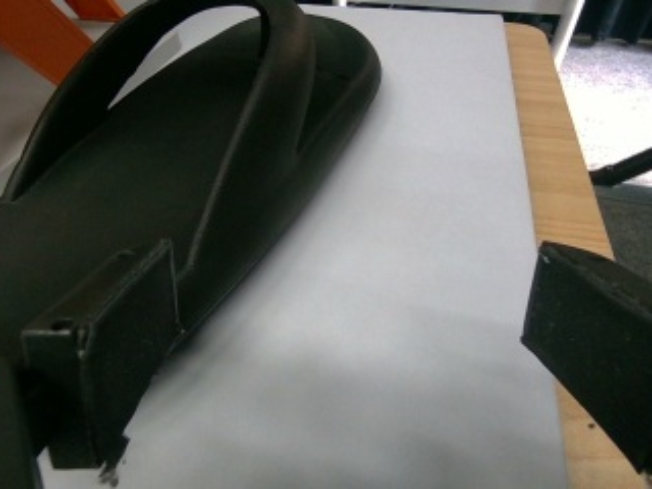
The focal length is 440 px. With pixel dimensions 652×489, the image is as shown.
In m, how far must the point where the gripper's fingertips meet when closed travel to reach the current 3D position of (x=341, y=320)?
0.04

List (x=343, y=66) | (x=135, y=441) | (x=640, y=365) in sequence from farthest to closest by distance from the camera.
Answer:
(x=343, y=66)
(x=135, y=441)
(x=640, y=365)

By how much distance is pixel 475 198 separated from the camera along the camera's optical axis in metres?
0.20

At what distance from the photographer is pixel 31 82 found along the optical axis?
252 millimetres

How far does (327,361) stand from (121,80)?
0.15m

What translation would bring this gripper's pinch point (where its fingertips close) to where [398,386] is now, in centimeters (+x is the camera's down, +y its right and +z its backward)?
(3.6, 1.8, -2.1)

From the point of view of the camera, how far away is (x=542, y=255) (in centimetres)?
9.4

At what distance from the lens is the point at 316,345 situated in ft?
0.47

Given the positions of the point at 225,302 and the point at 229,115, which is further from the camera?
the point at 229,115

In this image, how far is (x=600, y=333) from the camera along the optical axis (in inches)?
3.12

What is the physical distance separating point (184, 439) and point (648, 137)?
5.430 ft

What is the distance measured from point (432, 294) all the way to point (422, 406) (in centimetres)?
4.3

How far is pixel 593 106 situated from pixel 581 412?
165.9 cm

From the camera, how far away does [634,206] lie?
115.0cm

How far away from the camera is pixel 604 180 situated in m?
1.16

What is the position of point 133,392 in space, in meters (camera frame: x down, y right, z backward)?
(0.025, -0.033, -0.074)

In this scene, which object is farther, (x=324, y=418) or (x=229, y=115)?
(x=229, y=115)

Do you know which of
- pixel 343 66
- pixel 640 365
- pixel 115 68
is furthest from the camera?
pixel 343 66

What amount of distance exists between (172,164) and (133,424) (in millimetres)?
99

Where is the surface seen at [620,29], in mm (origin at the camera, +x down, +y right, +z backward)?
(-858, 1172, -1806)

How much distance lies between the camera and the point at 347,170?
0.687 ft

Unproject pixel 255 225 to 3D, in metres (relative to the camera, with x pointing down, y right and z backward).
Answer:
(-0.007, -0.024, -0.150)

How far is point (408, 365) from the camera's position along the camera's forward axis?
13.8 centimetres

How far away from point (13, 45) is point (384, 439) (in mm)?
213

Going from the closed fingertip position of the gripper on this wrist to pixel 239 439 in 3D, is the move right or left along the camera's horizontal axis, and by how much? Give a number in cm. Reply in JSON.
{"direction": "left", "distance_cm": 2.8}

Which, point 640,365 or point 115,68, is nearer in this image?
point 640,365

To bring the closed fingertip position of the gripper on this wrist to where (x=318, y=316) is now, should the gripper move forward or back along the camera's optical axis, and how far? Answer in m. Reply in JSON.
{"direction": "forward", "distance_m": 0.038}
